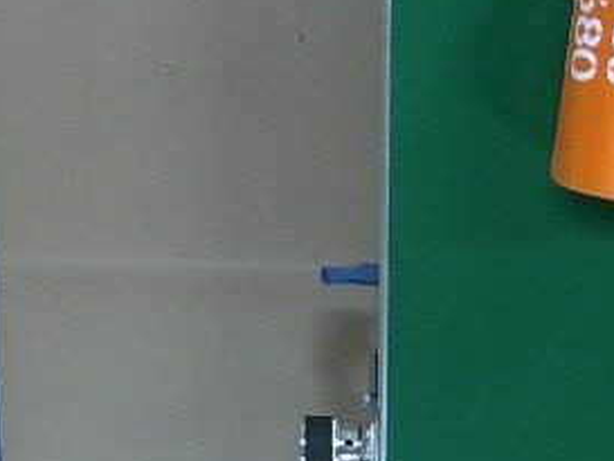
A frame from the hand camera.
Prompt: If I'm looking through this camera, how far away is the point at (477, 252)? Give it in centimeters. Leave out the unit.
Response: 32.7

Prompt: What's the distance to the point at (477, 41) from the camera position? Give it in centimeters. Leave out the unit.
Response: 31.0

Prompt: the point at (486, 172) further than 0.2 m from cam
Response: yes

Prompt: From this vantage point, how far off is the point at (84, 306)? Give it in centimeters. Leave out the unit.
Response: 41.4

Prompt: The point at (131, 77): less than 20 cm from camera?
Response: no

